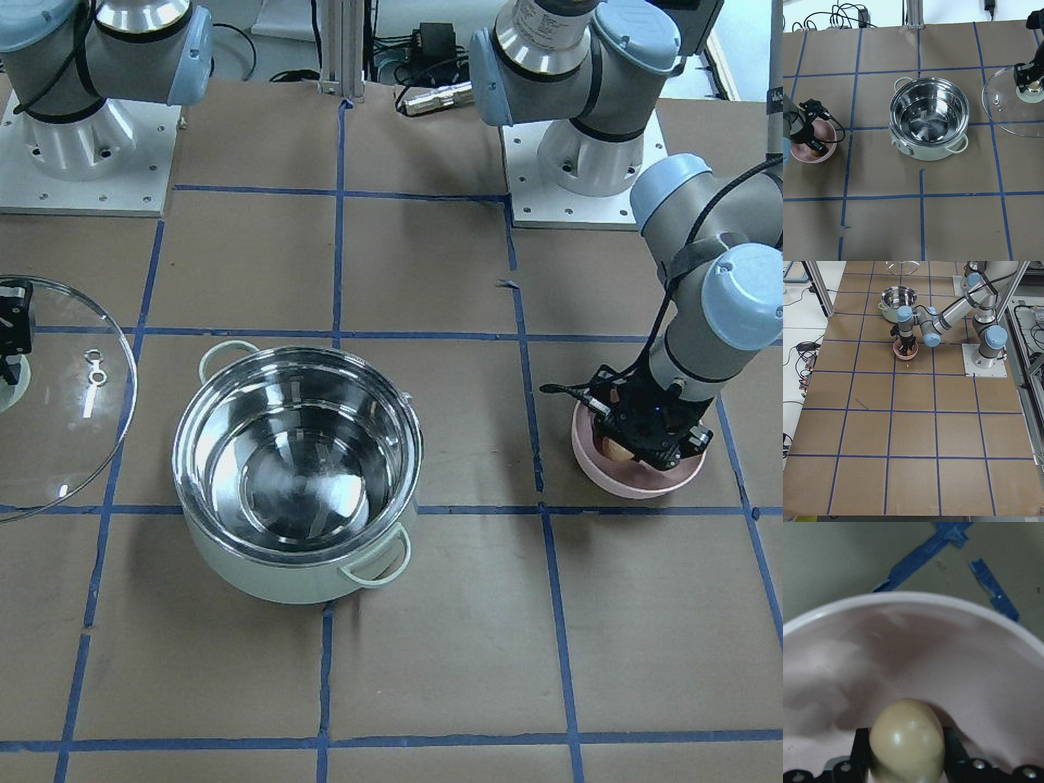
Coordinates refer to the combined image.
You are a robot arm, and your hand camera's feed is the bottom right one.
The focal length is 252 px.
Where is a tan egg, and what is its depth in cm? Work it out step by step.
Pixel: (908, 742)
Edges: (869, 743), (943, 739)
Size in the image = √((943 − 869)² + (743 − 739)²) = 74 px
Physical size ≈ 3.9 cm
Distance = focal length × physical size ÷ size in the image = 252 × 3.9 ÷ 74 = 13.3 cm
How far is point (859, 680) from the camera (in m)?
0.148
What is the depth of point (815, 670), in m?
0.142
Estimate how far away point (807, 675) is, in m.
0.141
